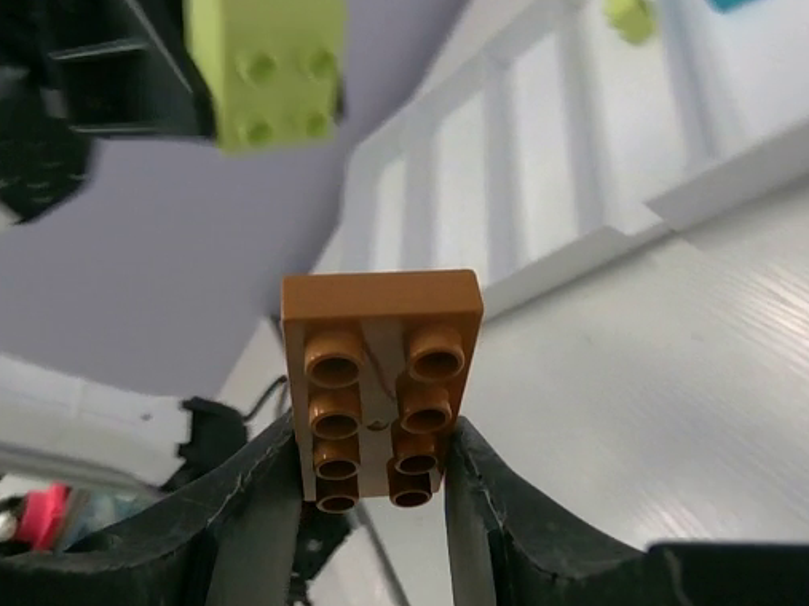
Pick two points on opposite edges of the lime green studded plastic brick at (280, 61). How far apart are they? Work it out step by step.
Real size ≈ 3.5 cm
Endpoints: (195, 61), (342, 61)
Size in the image = 342 - 195 = 147 px
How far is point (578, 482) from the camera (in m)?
0.39
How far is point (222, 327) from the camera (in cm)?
84.5
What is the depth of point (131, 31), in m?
0.16
